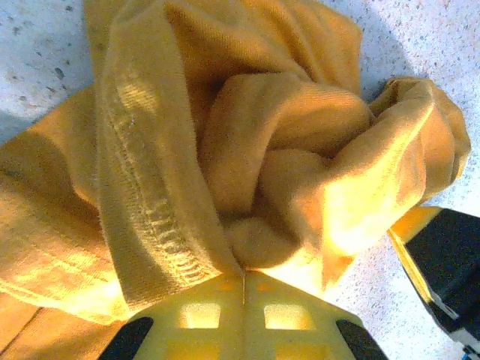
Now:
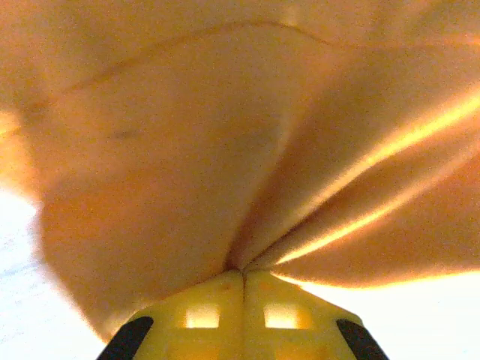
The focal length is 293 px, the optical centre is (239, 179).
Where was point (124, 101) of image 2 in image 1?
out of view
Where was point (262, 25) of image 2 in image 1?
out of view
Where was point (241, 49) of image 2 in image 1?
out of view
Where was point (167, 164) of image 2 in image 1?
out of view
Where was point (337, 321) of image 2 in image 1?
on the gripper
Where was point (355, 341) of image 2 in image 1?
on the gripper
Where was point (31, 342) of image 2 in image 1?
out of view
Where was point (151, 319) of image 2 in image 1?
on the gripper
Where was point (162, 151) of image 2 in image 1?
out of view
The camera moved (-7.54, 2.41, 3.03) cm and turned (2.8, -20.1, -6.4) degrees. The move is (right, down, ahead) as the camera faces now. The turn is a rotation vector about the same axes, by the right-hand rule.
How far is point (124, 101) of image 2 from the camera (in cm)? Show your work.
In image 1: out of view, so can't triangulate
Depth by eye ≈ 8.8 cm
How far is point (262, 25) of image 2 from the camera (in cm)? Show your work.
In image 1: out of view, so can't triangulate
Depth by eye ≈ 8.6 cm
